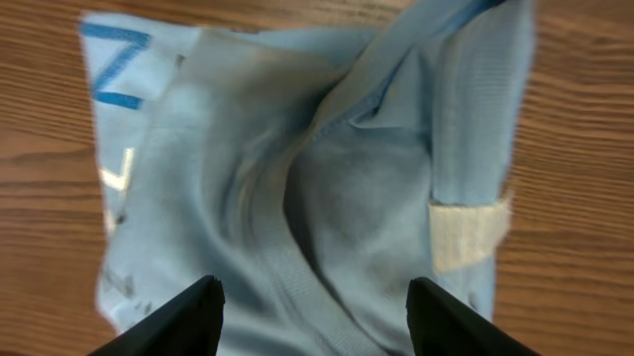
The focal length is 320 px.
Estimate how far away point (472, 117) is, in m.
0.148
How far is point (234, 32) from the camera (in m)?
0.152
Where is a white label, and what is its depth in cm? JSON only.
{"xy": [467, 232], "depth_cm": 16.5}
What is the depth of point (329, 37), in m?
0.149
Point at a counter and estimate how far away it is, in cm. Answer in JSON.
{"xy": [41, 296], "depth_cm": 22.5}
